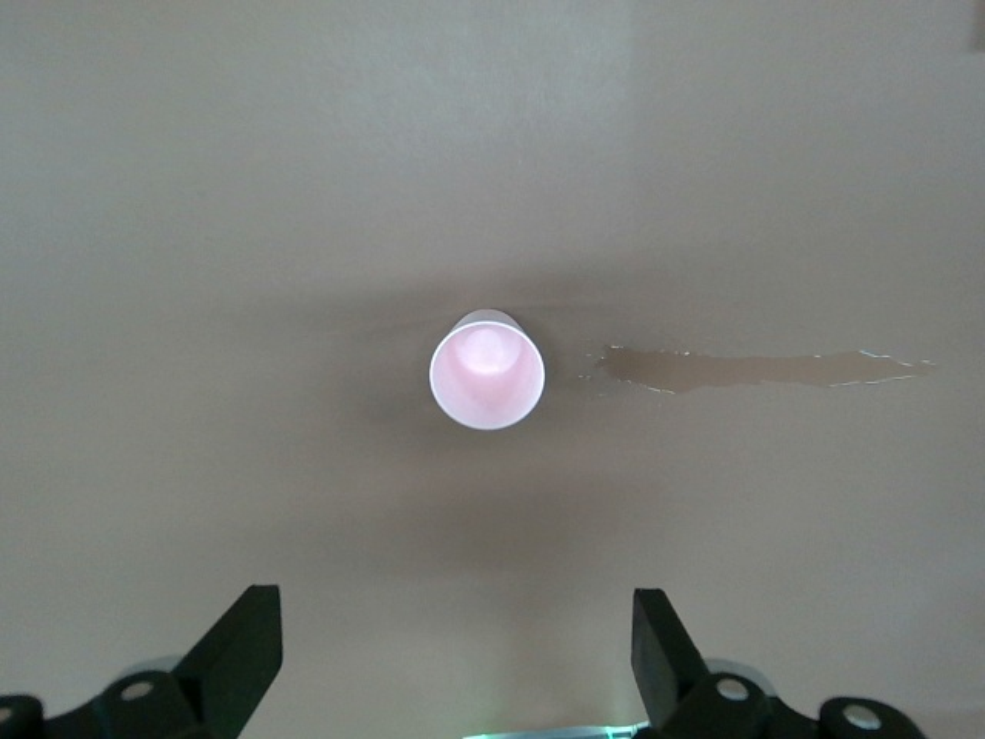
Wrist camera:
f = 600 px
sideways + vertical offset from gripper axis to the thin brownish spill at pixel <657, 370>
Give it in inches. right by 5.5 in and up by 1.5 in
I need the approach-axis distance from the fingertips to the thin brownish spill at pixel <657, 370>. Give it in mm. about 326 mm
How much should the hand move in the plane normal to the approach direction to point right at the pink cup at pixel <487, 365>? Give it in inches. right by 0.1 in and up by 1.7 in
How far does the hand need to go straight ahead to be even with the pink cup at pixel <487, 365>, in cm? about 31.4 cm
